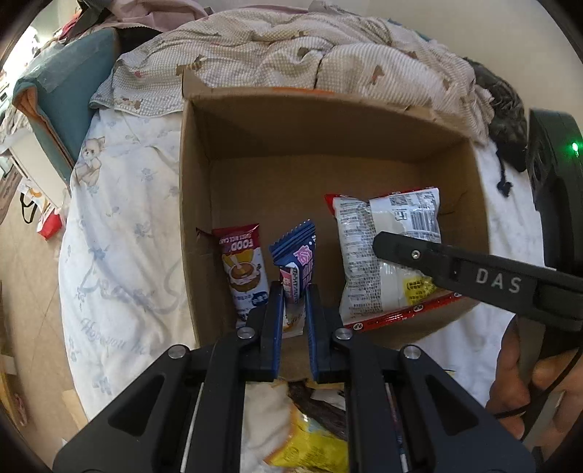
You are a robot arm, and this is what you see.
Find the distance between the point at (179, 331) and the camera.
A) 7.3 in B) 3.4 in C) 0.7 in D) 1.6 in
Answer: A) 7.3 in
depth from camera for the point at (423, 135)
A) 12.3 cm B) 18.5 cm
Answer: B) 18.5 cm
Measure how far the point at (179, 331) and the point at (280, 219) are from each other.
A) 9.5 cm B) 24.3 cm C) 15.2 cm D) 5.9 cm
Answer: C) 15.2 cm
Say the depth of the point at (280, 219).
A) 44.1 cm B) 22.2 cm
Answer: B) 22.2 cm
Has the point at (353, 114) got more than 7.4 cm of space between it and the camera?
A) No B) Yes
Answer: B) Yes
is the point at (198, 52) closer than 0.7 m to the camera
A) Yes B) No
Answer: A) Yes
